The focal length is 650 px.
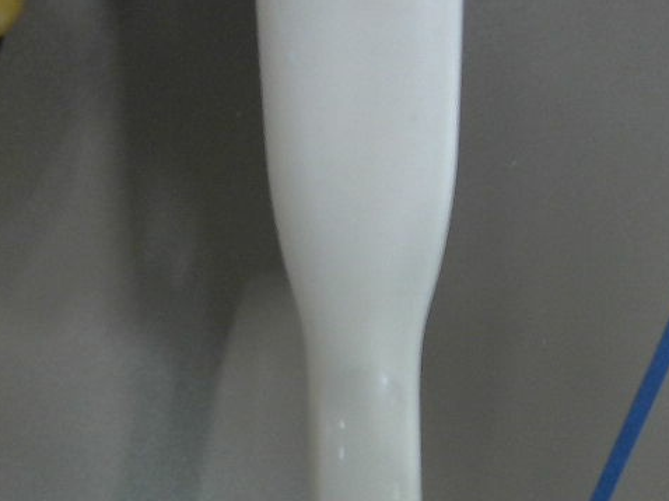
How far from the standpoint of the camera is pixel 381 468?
123mm

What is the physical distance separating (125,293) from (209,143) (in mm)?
53

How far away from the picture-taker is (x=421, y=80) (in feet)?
0.373

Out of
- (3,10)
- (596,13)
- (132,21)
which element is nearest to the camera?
(3,10)

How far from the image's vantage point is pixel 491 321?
243 mm

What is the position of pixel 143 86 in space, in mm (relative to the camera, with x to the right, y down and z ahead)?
(-55, -47, 183)

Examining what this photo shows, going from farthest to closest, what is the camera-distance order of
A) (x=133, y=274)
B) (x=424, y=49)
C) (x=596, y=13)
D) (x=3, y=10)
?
(x=596, y=13) → (x=133, y=274) → (x=3, y=10) → (x=424, y=49)

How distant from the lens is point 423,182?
0.384 feet

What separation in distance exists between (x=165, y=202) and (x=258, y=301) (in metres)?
0.045

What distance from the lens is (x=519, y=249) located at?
238 mm

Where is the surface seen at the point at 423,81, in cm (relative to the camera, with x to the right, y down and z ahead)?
(1.6, -3.0, 11.4)

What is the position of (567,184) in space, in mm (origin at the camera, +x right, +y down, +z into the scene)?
(84, -24, 237)

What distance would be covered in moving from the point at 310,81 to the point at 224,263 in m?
0.104

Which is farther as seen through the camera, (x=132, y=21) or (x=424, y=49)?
(x=132, y=21)

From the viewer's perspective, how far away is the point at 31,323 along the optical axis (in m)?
0.192

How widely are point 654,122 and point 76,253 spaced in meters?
0.207

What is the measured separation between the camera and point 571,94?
22.7cm

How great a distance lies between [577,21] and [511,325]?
0.110 meters

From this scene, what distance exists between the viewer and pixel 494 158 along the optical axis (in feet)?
0.736

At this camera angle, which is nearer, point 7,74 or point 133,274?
point 7,74

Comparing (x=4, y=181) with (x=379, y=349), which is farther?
(x=4, y=181)

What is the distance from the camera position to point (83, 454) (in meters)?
0.208

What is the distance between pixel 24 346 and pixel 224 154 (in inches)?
3.31
